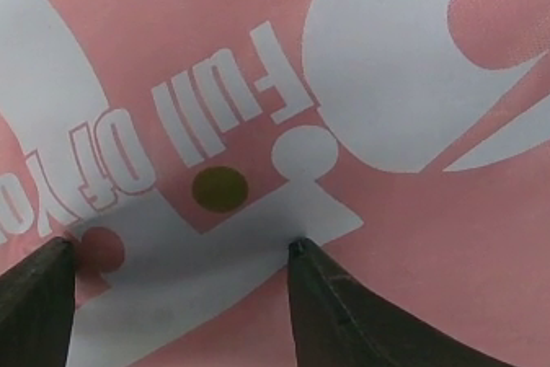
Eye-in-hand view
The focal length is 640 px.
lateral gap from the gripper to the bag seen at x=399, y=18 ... right: 4 centimetres
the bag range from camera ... 13 centimetres
